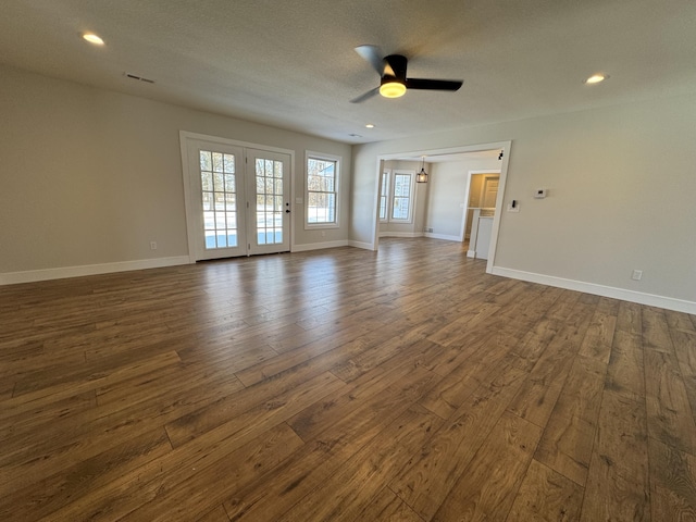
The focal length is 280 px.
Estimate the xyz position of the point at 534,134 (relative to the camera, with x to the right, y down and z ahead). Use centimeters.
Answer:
(296, -201, 441)

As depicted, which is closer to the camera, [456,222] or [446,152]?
[446,152]

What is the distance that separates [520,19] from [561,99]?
2.13 metres

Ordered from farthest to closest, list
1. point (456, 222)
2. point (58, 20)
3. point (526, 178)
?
point (456, 222) → point (526, 178) → point (58, 20)

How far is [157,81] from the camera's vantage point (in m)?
3.53

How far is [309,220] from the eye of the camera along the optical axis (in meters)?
6.77

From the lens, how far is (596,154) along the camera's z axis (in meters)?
3.95

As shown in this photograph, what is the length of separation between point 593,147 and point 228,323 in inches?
209

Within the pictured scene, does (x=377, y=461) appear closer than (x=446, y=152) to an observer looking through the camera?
Yes

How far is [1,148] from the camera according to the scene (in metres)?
3.40

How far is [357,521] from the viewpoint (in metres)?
1.10

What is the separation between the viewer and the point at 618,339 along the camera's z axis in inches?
108

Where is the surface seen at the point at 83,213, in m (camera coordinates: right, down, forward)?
(-3.82, -0.68, 4.02)

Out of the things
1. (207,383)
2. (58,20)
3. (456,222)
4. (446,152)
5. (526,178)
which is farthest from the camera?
(456,222)

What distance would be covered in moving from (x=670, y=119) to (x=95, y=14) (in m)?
6.16

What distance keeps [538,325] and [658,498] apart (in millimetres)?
1900

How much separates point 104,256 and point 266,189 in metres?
2.93

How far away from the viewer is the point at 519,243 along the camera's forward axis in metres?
4.78

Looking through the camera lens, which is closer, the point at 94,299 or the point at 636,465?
the point at 636,465

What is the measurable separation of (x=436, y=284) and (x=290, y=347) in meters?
2.78

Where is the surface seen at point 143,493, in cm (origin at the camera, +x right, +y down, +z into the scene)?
(-86, 97, 117)

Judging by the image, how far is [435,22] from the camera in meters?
2.18

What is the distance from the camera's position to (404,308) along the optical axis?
335 centimetres
